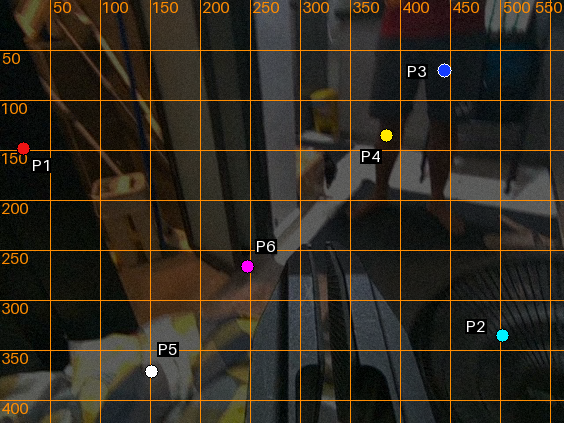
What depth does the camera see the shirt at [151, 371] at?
33.3 centimeters
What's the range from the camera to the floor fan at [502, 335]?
41.0 centimeters
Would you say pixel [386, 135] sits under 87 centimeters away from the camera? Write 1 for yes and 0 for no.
0
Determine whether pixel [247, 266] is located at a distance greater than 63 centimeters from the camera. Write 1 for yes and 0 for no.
1
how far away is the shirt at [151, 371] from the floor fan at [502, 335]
38.5 centimeters
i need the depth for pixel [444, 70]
106.5 centimeters
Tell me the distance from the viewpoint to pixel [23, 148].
37.0 centimeters
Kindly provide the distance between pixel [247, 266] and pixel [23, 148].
83.4 centimeters
